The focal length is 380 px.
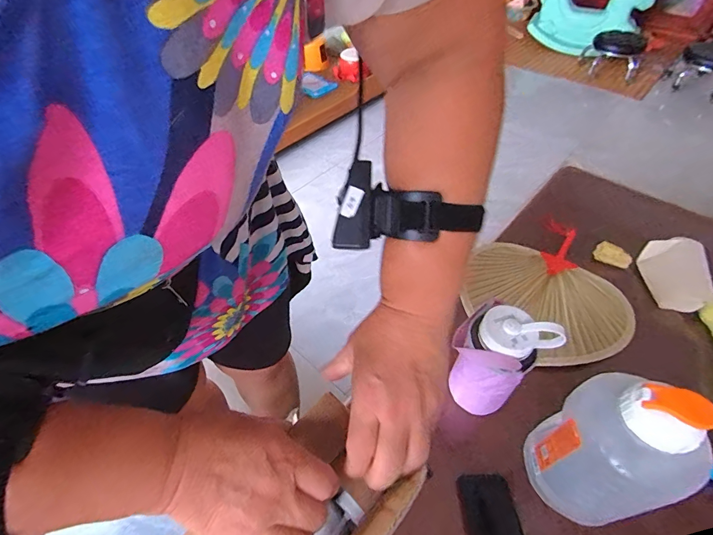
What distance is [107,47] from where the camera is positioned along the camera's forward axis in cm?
15.1

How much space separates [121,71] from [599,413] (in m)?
0.558

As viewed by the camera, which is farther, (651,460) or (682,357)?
(682,357)

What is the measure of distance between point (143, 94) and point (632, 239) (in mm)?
913

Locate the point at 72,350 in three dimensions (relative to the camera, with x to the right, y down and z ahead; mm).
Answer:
(-200, 58, 258)

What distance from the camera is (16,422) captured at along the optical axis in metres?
0.209

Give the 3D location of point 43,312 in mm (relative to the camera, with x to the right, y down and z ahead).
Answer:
(-182, 26, 212)

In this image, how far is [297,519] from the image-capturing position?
267 millimetres

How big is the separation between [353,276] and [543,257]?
2.042 feet

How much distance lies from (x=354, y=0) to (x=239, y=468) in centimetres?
29.1

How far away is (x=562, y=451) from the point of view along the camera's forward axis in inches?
17.49

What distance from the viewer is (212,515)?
10.02 inches

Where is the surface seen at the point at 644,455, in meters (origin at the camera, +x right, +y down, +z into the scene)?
(0.314, 0.206, 0.439)

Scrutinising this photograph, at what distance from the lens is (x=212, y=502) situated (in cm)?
25.3

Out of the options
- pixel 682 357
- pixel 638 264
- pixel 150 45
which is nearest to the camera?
pixel 150 45

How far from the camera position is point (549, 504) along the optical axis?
51.1cm

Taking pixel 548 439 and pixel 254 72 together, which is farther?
pixel 548 439

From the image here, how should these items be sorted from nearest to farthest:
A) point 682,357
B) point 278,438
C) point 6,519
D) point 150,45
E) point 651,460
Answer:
1. point 150,45
2. point 6,519
3. point 278,438
4. point 651,460
5. point 682,357

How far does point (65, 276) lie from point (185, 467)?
143mm

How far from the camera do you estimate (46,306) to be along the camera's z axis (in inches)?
8.28

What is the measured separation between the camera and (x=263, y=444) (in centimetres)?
26.8
